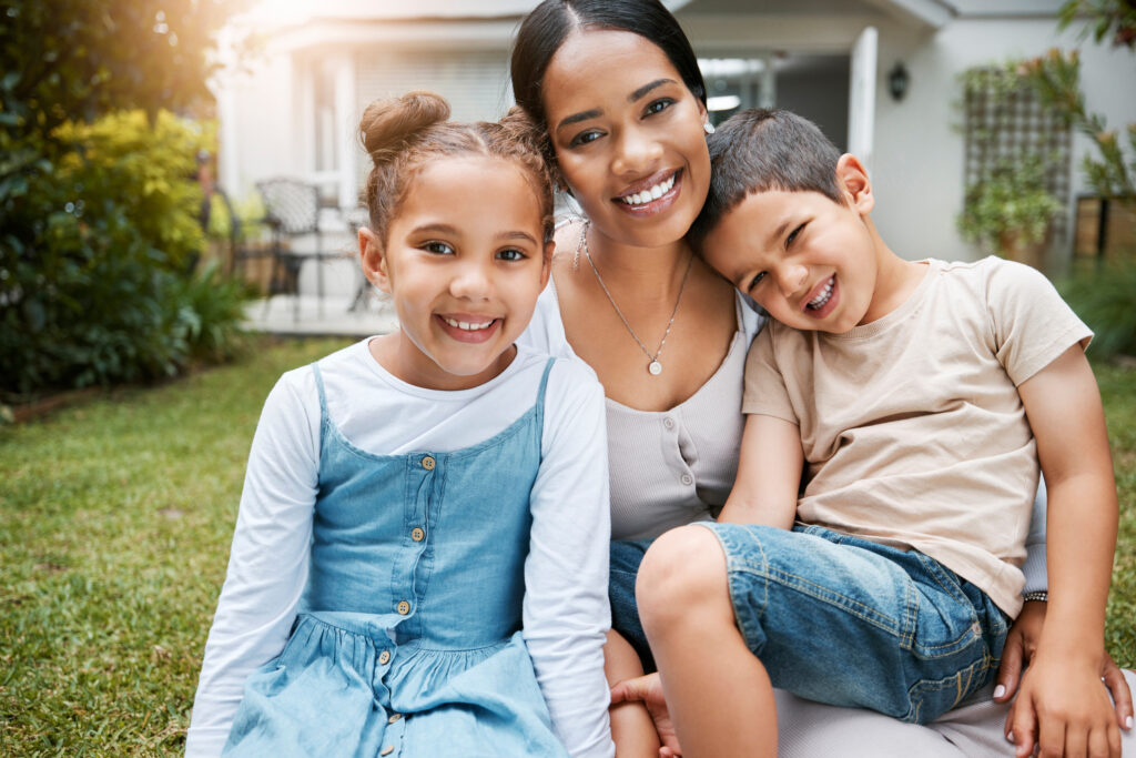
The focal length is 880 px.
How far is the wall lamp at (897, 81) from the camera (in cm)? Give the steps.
Opposite edges: (900, 61), (895, 101)
True size ≈ 37.6 cm
Size in the image = √((900 - 895)² + (101 - 61)²) = 40 px
Distance = focal length × true size / size in the image = 880 × 37.6 / 40 = 827.2 cm
